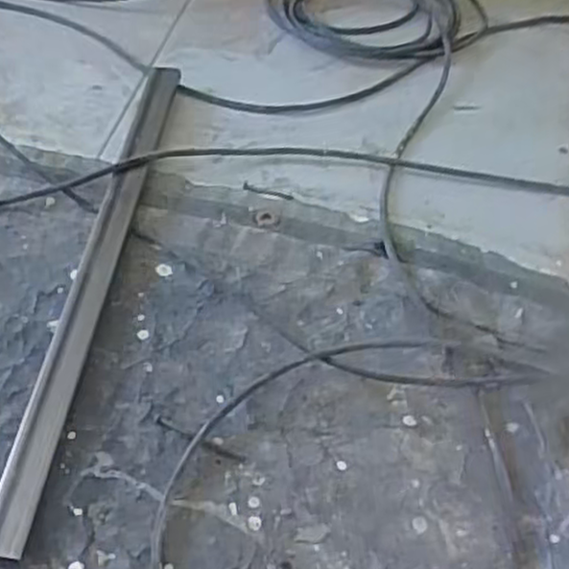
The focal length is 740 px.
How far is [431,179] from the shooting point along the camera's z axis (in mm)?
808

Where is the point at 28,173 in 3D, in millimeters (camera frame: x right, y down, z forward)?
(-265, -113, 775)

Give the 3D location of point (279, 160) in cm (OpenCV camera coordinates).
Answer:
(-0.6, -12.9, 81.4)

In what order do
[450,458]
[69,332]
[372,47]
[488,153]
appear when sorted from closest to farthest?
[450,458] < [69,332] < [488,153] < [372,47]

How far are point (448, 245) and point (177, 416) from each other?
1.069 ft

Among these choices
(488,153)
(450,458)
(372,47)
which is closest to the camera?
(450,458)

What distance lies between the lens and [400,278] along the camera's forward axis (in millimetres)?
710

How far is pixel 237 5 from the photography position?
1.04 meters

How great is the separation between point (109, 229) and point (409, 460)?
36.1cm

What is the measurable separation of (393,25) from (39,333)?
24.68 inches

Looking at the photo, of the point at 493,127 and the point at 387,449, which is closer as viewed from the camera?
the point at 387,449

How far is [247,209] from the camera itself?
76.5cm

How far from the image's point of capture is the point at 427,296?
69.0cm

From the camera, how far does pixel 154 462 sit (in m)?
0.56

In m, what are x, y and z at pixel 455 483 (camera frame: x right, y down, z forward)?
(0.132, 0.154, 0.567)

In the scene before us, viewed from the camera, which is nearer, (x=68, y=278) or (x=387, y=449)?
(x=387, y=449)

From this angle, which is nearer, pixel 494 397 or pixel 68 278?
pixel 494 397

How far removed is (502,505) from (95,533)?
30.7cm

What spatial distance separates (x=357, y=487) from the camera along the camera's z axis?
55.9 centimetres

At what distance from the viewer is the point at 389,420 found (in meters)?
0.60

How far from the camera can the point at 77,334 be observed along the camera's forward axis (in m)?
0.65

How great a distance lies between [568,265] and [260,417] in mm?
358
